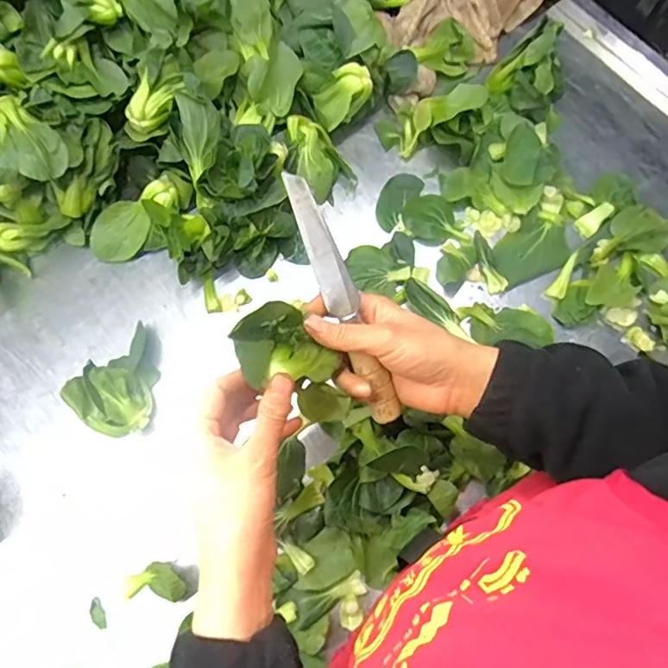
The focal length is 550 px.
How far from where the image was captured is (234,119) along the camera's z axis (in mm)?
631

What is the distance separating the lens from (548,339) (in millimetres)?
560

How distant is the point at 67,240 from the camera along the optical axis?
62.5 cm

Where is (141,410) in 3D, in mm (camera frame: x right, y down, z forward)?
(-194, 77, 558)

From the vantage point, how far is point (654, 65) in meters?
0.639

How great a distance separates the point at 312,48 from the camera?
2.053 feet

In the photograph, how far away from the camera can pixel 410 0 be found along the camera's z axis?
0.636 m

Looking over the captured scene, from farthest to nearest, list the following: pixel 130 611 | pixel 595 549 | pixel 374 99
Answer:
pixel 374 99 → pixel 130 611 → pixel 595 549

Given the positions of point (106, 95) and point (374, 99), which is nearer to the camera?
point (106, 95)

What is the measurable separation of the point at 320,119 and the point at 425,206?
0.154 m

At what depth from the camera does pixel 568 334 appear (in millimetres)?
575

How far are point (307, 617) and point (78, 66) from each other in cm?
57.2

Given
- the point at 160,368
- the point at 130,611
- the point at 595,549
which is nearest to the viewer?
the point at 595,549

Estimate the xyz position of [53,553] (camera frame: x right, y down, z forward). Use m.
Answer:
(-0.273, 0.214, 0.539)

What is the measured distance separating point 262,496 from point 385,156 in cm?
44.1

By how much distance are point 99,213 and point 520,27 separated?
0.554 meters

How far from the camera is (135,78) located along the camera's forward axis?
1.839 feet

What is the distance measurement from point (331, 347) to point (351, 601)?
253 mm

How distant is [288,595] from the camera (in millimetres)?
504

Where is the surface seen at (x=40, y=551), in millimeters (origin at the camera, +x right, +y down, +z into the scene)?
(-287, 213, 541)

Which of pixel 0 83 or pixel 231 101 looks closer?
pixel 0 83

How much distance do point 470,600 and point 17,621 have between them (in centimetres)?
47.2

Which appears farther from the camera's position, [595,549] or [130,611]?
[130,611]
